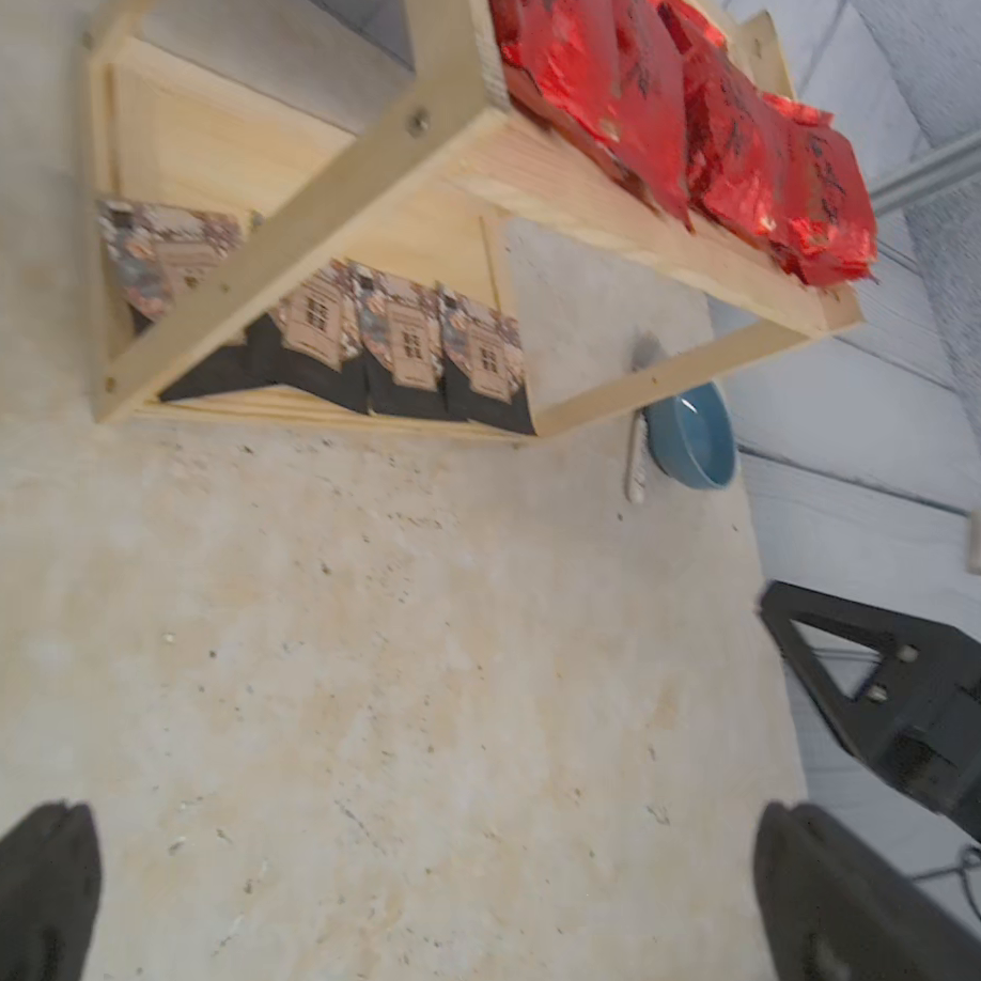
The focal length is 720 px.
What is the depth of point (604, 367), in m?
0.657
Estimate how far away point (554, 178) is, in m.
0.203
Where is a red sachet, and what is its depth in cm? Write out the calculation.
Location: (826, 238)
Opposite edges: (817, 109), (828, 285)
Apparent size = sqrt((828 - 817)^2 + (285 - 109)^2) = 176 px
Real size: about 7.9 cm
Depth = focal length * real size / apparent size = 720 * 7.9 / 176 = 32.3 cm
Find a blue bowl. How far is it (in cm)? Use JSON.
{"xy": [691, 439], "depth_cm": 67.9}
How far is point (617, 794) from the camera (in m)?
0.502
